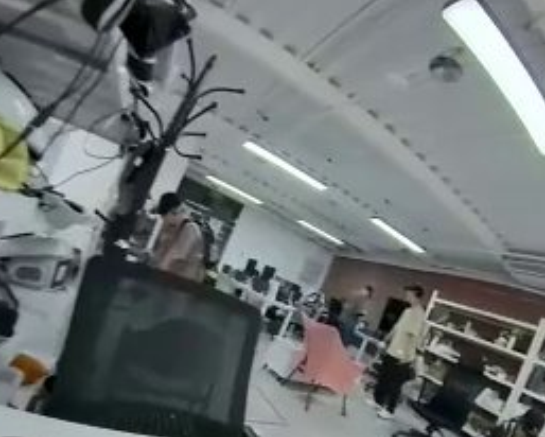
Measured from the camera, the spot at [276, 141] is 453.2 centimeters away.
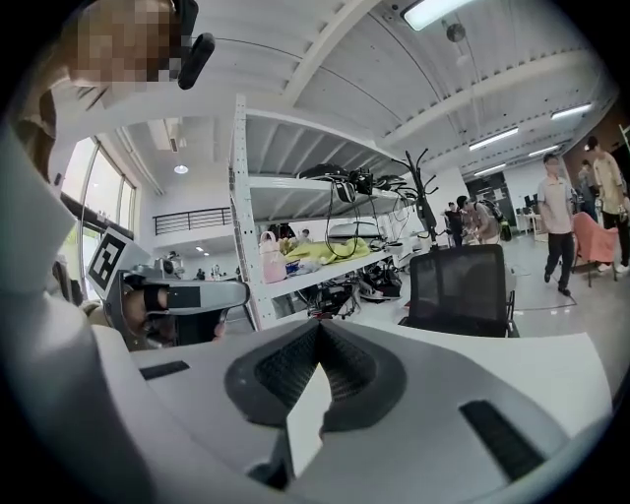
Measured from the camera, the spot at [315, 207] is 108.1 centimeters away.
